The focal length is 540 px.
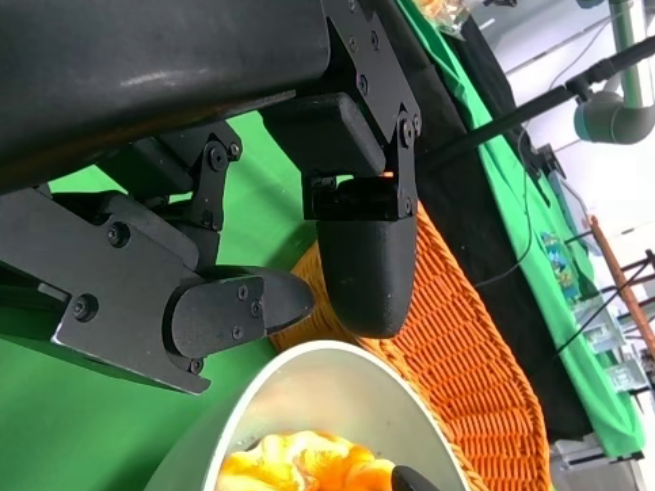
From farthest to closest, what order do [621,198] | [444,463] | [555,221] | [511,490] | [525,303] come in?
[621,198] → [555,221] → [525,303] → [511,490] → [444,463]

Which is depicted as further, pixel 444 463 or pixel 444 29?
pixel 444 29

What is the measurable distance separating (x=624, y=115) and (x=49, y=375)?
1389 mm

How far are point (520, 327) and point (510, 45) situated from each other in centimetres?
94.8

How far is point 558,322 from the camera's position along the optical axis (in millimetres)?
895

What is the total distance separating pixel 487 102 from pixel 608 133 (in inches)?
19.20

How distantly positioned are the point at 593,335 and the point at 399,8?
2.215 feet

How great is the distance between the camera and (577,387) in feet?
3.082

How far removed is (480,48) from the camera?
3.750 feet

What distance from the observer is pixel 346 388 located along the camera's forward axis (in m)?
0.290

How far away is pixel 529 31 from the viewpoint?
146.5 cm

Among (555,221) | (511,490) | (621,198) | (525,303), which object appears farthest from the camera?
(621,198)

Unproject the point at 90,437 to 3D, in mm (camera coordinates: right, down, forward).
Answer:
(-102, 83, 234)

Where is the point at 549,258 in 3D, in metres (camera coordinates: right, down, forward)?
(0.401, 0.023, 0.948)

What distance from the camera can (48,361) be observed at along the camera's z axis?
233 mm

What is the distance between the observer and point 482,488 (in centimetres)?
33.3

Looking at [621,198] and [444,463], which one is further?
[621,198]

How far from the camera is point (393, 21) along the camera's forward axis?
0.750m

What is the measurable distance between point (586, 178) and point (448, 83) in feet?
3.976

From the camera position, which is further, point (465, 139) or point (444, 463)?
point (465, 139)

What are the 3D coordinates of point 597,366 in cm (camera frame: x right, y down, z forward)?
(48.7, 21.9, 95.1)

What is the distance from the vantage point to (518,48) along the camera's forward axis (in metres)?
1.615

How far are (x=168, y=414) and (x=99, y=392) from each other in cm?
3.8
